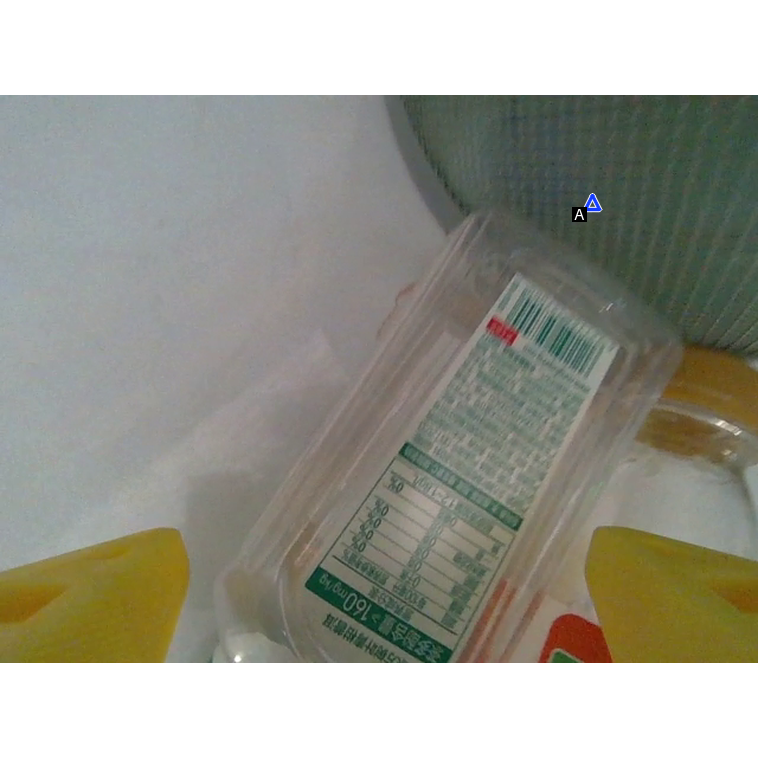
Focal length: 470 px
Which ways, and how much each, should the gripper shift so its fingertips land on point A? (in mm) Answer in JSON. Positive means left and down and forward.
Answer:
{"left_mm": -41, "down_mm": -64, "forward_mm": 31}
